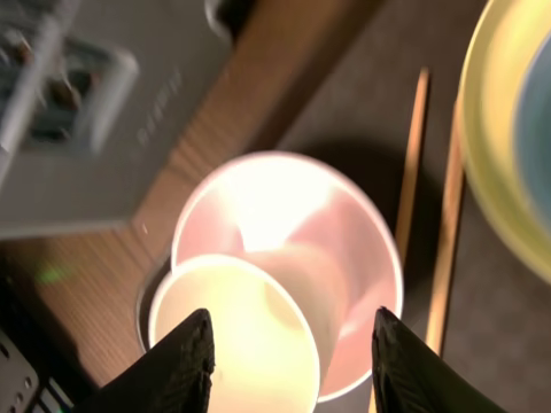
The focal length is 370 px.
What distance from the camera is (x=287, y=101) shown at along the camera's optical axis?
21.7cm

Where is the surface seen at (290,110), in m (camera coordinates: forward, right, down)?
(0.216, 0.009, -0.056)

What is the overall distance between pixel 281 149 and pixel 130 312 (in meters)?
0.175

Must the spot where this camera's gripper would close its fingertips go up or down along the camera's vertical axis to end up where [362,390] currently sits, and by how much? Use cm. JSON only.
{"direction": "down", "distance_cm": 7.2}

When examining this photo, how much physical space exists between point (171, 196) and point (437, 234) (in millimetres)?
172

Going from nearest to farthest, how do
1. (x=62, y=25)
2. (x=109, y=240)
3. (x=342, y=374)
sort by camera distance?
1. (x=62, y=25)
2. (x=342, y=374)
3. (x=109, y=240)

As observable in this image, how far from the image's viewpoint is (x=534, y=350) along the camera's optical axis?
0.175m

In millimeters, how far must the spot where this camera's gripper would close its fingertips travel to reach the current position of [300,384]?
59

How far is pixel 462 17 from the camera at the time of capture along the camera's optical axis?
0.575 ft

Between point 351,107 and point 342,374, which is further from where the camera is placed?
point 351,107

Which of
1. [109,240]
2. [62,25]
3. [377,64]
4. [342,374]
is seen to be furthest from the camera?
[109,240]

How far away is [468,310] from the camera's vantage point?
0.186 m

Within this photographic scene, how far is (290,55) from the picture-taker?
0.215 meters

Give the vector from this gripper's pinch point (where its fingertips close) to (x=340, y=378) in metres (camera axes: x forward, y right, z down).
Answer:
(0.078, 0.027, 0.046)

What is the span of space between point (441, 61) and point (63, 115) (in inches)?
7.51

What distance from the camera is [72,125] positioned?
19.9 cm

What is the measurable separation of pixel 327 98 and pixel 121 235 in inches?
7.27

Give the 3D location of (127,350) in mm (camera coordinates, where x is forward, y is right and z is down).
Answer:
(291, -114, 111)

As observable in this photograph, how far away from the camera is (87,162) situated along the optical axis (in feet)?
0.688

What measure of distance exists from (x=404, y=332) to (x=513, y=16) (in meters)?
0.156

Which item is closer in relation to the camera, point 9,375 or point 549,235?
point 549,235

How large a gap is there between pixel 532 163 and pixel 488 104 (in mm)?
34

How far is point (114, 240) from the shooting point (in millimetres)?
289

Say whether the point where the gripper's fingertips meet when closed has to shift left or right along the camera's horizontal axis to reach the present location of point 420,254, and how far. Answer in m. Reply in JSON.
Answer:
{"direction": "right", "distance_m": 0.073}

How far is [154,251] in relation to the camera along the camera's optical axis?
10.68 inches

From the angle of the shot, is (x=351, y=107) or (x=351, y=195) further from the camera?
(x=351, y=107)

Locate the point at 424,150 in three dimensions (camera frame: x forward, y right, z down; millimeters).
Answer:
(187, 76, -28)
